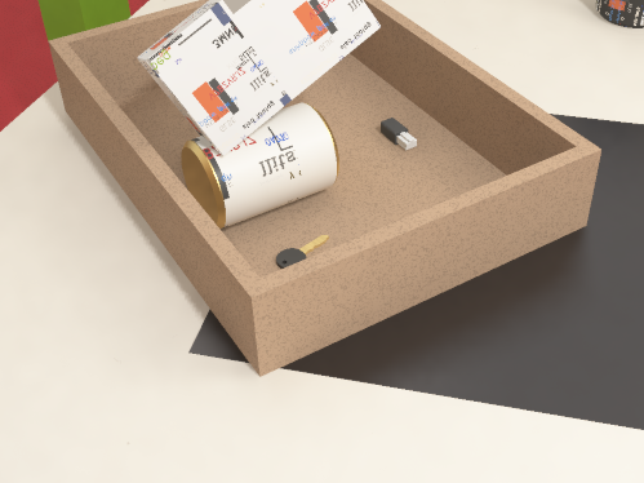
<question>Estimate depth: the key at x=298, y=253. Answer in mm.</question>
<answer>717 millimetres.</answer>
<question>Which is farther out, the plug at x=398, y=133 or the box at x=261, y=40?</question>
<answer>The plug.</answer>
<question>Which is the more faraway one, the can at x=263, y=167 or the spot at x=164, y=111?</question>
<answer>The spot at x=164, y=111.</answer>
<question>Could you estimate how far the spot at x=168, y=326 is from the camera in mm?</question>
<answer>671 millimetres.</answer>
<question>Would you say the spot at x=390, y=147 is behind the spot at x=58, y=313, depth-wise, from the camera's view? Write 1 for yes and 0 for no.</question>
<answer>1</answer>
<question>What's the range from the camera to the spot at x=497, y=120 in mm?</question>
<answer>776 millimetres.</answer>
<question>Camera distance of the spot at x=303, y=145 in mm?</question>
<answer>727 millimetres.</answer>
